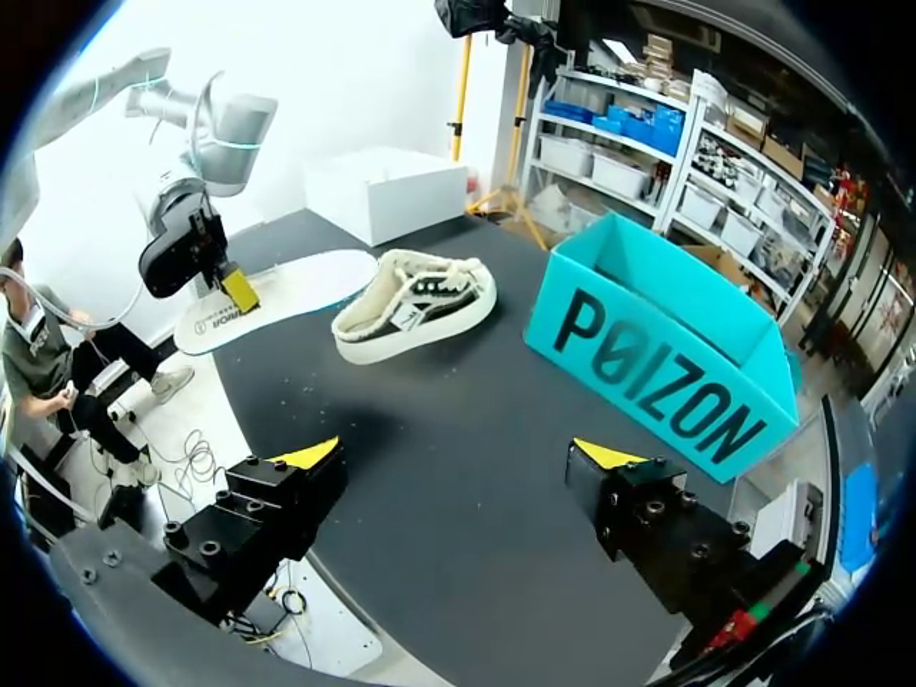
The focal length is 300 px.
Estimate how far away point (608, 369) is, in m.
0.352
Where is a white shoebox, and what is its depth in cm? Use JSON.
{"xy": [382, 193], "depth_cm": 54.6}
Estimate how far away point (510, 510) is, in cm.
27.2
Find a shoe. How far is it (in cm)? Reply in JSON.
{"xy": [424, 299], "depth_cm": 39.1}
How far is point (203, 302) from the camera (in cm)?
21.1
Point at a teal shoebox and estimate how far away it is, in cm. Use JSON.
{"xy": [644, 322], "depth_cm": 28.9}
